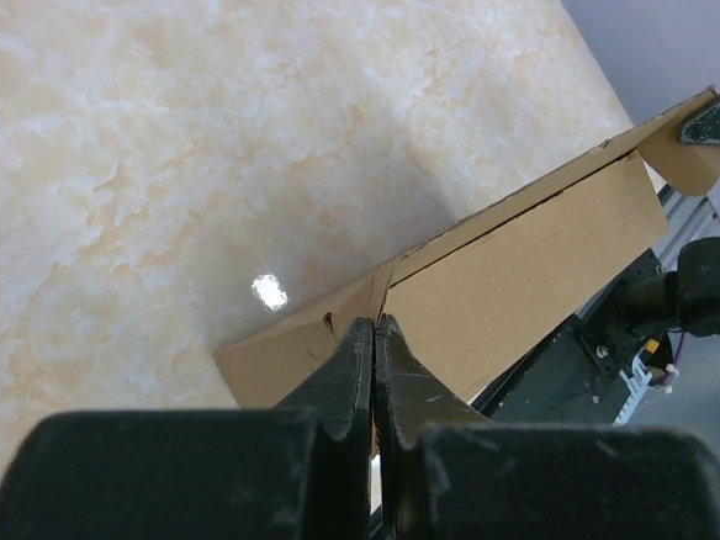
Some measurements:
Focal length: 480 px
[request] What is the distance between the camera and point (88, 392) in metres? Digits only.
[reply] 0.297
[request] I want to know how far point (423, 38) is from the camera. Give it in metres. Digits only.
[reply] 0.508
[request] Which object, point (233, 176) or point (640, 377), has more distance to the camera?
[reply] point (640, 377)
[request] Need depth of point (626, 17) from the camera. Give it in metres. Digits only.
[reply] 0.660
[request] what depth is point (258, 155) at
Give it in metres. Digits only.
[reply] 0.387
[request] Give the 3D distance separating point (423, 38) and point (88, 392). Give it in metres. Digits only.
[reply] 0.451
